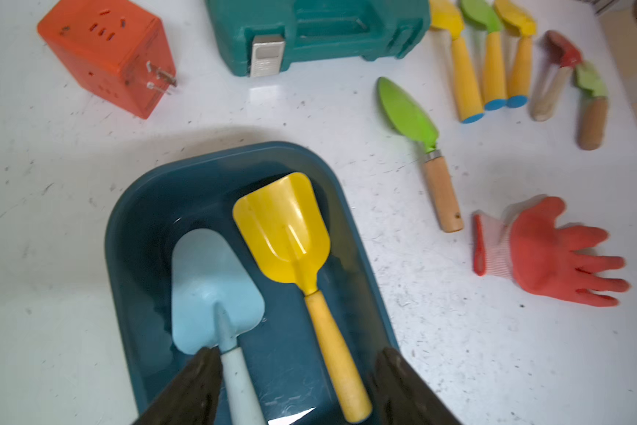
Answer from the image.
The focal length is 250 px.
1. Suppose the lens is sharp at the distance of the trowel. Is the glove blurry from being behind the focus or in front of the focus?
Behind the focus.
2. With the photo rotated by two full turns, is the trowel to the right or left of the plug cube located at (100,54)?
Right.
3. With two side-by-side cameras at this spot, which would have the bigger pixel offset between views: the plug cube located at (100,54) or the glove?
The plug cube.
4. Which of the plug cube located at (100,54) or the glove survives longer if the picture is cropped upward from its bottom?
The plug cube.
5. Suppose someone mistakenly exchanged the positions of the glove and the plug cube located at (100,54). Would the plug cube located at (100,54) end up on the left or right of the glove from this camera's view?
Right.
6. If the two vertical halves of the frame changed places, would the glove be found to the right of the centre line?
No.
